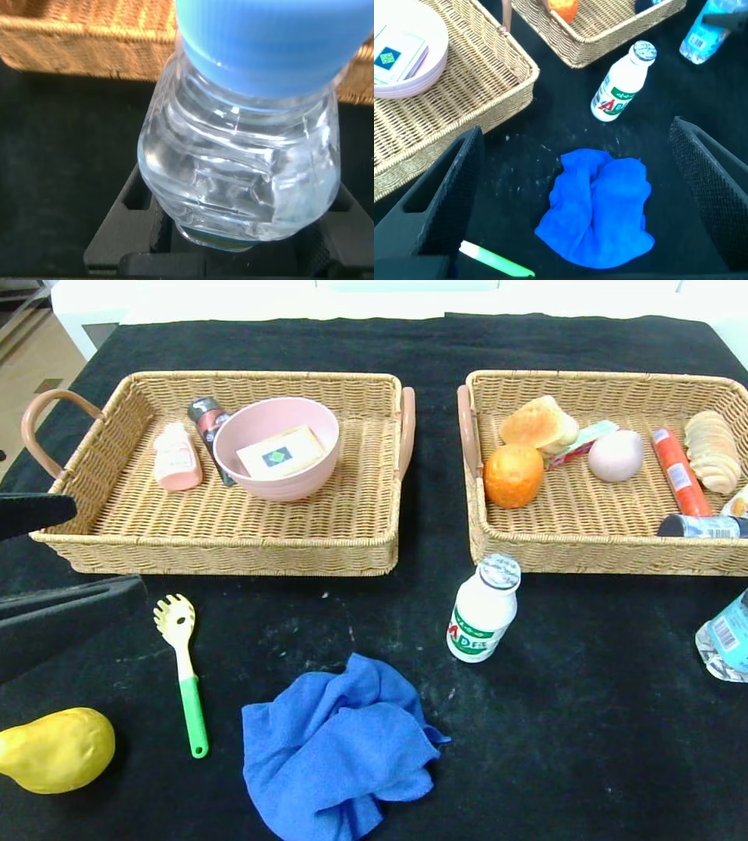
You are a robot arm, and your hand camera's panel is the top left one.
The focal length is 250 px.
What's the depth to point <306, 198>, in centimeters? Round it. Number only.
7
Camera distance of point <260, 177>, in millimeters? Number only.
68
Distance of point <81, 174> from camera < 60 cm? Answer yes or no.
Yes
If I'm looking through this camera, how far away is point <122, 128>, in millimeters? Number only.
236
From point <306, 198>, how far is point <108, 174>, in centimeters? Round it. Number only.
19
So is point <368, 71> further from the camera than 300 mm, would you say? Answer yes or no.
No
